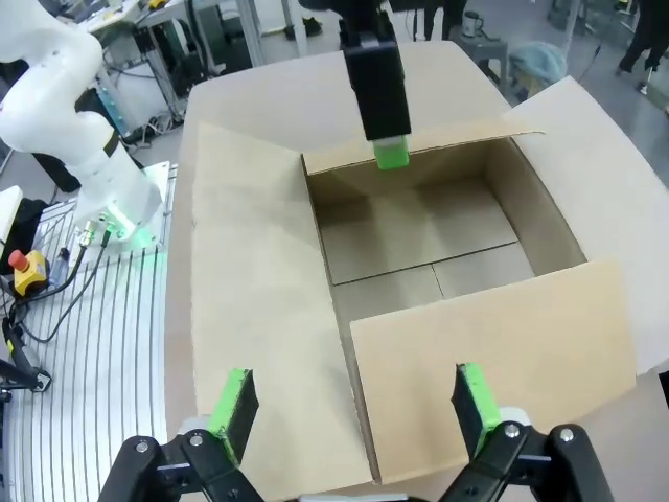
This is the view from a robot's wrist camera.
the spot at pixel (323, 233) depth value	47.6 cm.
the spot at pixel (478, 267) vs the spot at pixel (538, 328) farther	The spot at pixel (478, 267).
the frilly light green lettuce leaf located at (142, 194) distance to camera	Frilly light green lettuce leaf not visible.
